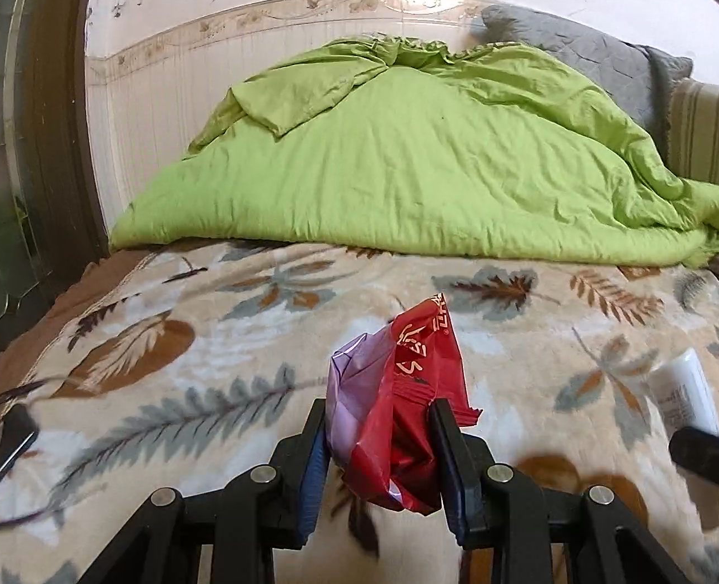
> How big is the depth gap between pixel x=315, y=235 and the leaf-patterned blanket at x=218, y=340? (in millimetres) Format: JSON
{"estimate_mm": 174}
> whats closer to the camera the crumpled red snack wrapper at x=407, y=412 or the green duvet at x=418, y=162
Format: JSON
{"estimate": "crumpled red snack wrapper"}
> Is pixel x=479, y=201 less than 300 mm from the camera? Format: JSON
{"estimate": false}
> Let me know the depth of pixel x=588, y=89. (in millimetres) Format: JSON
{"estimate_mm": 539}
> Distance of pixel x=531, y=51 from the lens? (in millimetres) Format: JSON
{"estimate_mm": 562}
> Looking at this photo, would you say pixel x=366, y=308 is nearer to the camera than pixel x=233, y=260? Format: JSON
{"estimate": true}
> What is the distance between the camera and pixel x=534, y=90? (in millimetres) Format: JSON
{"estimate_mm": 581}
